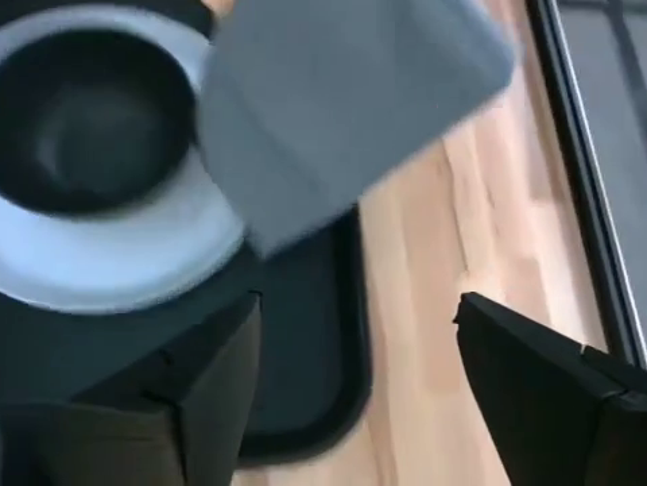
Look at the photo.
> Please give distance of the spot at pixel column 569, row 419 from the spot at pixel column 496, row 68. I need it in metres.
That's roughly 0.145 meters.
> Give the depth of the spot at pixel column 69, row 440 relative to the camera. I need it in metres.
It's roughly 0.036 meters from the lens.
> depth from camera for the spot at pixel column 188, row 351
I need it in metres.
It's about 0.073 meters away.
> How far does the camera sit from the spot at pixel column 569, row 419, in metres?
Estimated at 0.066 meters.
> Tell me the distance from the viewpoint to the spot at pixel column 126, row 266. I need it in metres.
0.349 meters or so.
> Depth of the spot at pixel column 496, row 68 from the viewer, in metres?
It's about 0.171 meters away.
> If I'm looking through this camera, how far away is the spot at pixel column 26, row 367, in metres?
It's about 0.323 meters away.
